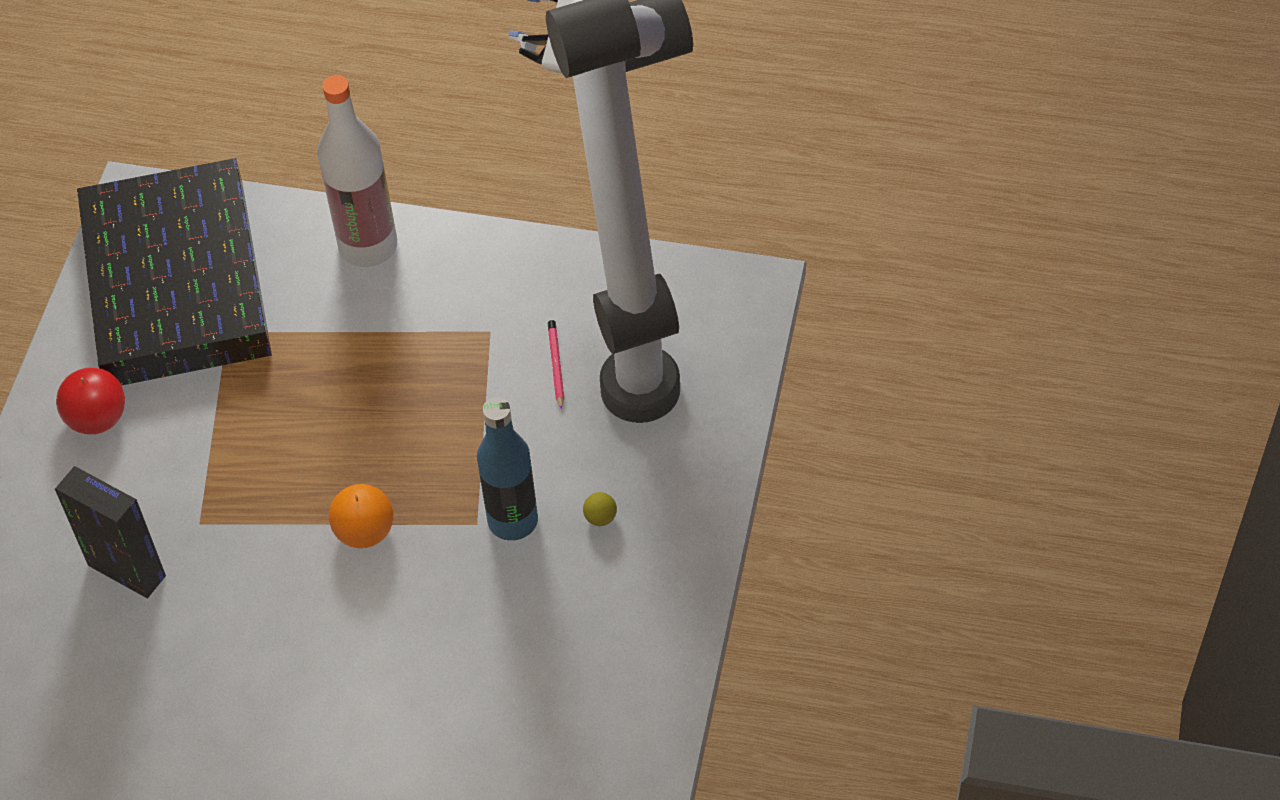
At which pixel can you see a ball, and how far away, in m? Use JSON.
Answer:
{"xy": [599, 509], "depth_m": 2.820}

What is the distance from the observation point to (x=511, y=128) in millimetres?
4045

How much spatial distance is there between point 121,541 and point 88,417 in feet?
0.787

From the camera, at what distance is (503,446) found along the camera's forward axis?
2.704 metres

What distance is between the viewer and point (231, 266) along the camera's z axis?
3021mm

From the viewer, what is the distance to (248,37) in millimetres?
4180

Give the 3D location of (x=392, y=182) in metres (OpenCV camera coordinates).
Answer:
(-0.405, -0.356, 3.989)

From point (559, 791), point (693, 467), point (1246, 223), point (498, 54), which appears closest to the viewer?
point (559, 791)

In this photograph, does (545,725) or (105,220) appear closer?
(545,725)

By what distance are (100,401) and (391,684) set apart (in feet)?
1.655

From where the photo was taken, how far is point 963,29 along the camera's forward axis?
13.567 feet

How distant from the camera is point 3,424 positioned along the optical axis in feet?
9.710

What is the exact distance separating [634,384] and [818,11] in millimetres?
1463

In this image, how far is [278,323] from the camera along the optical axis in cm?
303.1

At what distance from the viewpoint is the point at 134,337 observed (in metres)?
2.964

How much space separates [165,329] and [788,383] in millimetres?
1115

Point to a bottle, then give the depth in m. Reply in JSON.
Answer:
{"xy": [355, 181], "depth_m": 2.938}

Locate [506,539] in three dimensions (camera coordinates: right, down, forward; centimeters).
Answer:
(-15.6, 16.3, 284.2)

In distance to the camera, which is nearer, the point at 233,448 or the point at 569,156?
the point at 233,448
